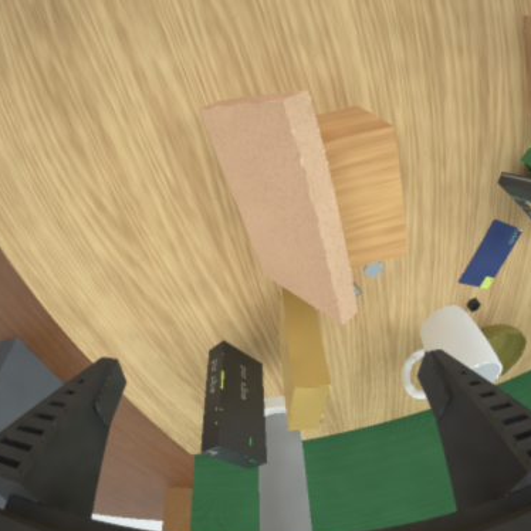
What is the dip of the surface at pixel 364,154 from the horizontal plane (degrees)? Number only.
0

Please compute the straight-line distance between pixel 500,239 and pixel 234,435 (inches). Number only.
13.6

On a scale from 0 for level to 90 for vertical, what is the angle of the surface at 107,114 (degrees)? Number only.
0

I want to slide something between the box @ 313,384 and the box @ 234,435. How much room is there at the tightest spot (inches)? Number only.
1.9

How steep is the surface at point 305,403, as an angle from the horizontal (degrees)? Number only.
0

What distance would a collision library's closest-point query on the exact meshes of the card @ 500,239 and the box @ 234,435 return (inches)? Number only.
10.0

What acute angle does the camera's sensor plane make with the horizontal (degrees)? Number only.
36

